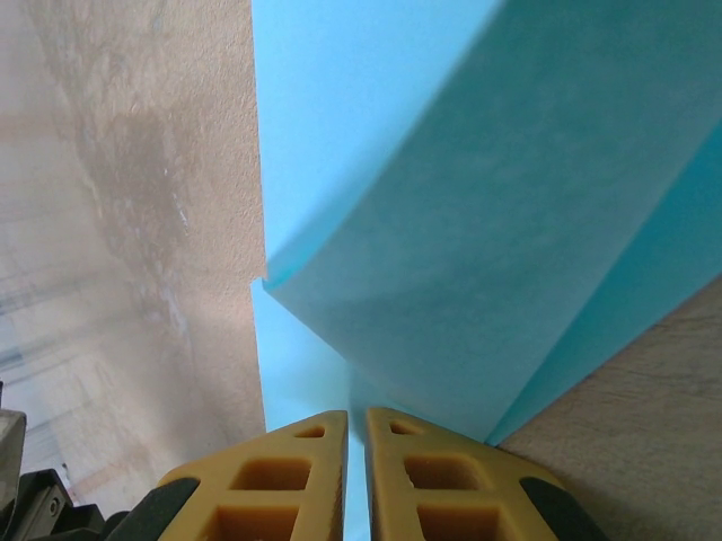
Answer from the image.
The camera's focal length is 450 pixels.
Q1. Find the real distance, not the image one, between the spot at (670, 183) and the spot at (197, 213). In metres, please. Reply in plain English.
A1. The distance of the spot at (670, 183) from the spot at (197, 213) is about 0.104 meters.

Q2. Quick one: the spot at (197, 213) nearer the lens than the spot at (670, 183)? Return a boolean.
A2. false

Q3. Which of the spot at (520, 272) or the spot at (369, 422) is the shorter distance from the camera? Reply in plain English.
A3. Out of the spot at (520, 272) and the spot at (369, 422), closest to the camera is the spot at (520, 272).

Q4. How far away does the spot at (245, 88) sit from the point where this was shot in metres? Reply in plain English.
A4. The spot at (245, 88) appears at a camera distance of 0.089 meters.

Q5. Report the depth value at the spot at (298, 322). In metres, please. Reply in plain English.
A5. The spot at (298, 322) appears at a camera distance of 0.101 meters.

